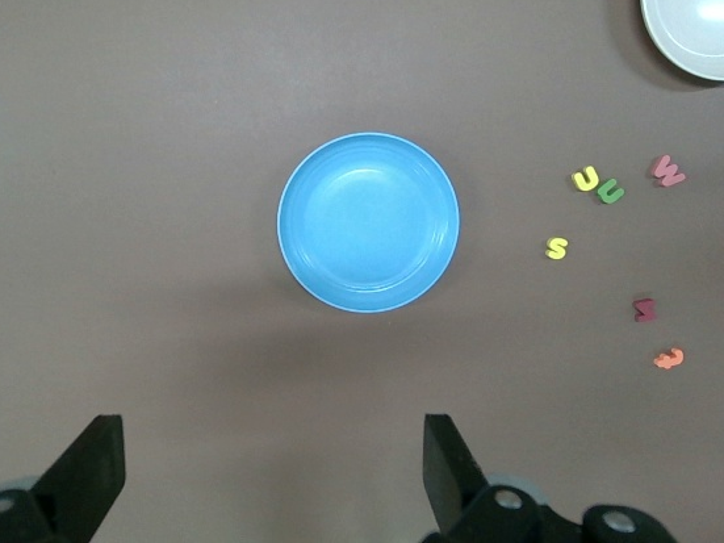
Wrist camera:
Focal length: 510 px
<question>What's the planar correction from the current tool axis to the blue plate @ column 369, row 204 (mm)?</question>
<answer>79 right, then 59 up</answer>
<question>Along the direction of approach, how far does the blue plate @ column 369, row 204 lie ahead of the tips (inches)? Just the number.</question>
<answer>16.2</answer>
